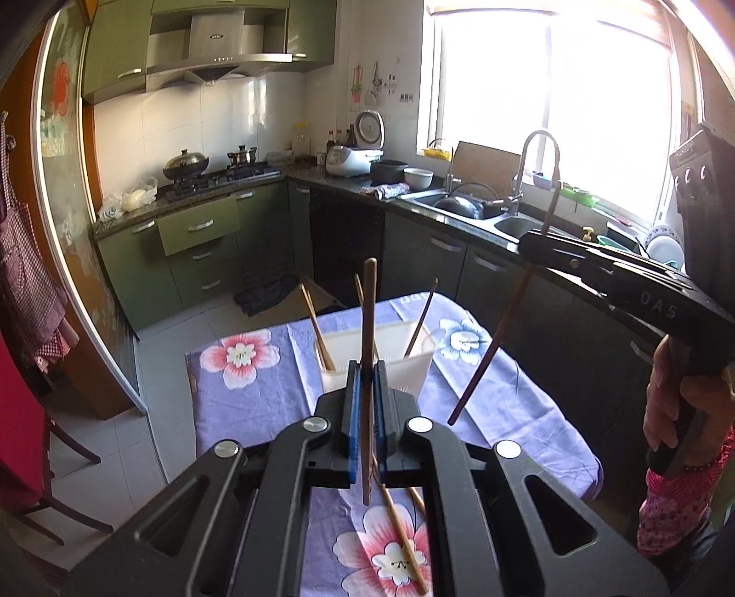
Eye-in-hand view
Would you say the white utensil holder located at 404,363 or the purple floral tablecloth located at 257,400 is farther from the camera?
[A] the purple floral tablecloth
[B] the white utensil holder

A

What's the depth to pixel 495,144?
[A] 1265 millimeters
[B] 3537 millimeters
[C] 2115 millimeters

A

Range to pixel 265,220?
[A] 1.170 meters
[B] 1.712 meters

B

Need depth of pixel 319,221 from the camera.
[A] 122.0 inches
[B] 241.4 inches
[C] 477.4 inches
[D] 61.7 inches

D

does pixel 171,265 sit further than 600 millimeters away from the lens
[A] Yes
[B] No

A

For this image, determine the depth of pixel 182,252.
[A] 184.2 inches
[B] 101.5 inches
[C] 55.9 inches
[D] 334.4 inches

C

